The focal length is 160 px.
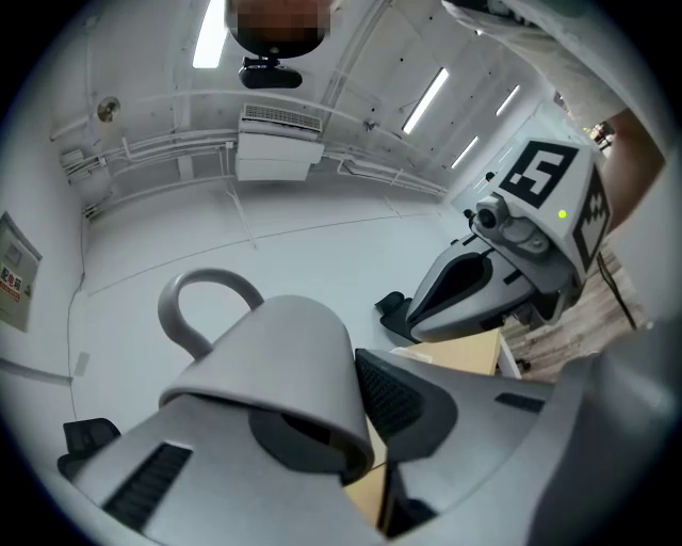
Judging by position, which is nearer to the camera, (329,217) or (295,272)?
(295,272)

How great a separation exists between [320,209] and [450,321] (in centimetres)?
197.8

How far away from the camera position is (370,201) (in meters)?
2.569

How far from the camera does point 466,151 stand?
302.5 centimetres

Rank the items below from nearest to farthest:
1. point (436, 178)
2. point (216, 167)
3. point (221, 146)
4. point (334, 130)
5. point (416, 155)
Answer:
1. point (221, 146)
2. point (216, 167)
3. point (334, 130)
4. point (416, 155)
5. point (436, 178)

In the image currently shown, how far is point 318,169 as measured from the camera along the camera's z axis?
2.254 m

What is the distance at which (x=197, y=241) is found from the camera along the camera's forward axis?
1037 millimetres

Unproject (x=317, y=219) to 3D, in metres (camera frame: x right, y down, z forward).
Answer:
(-0.298, -0.605, 1.761)

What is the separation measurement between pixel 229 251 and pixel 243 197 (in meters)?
0.733

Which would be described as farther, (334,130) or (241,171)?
(334,130)

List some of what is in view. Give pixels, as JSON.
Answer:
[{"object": "cup", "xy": [280, 368]}]

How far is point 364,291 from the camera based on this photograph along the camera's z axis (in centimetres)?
151.0

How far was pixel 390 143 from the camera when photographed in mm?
2941

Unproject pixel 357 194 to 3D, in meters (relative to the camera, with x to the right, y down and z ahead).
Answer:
(0.236, -1.289, 2.505)

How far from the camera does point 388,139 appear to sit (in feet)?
9.141

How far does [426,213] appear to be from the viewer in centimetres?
359.0

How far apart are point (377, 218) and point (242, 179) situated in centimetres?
185.1

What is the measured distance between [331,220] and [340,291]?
92.6cm
